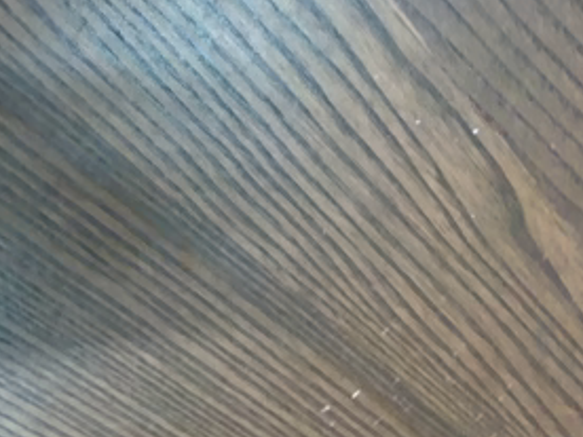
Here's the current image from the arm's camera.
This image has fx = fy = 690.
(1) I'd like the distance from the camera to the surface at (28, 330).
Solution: 16.9 centimetres
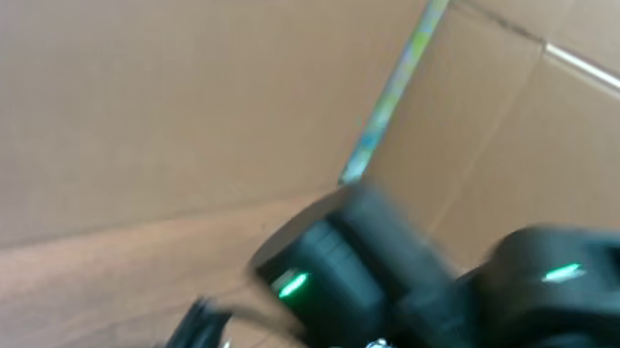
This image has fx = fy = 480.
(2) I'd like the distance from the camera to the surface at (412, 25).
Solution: 91.8 centimetres
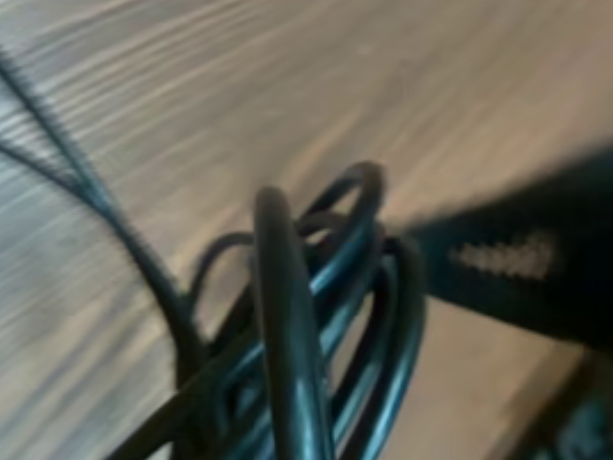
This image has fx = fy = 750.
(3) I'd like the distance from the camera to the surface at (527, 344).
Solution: 42.0 centimetres
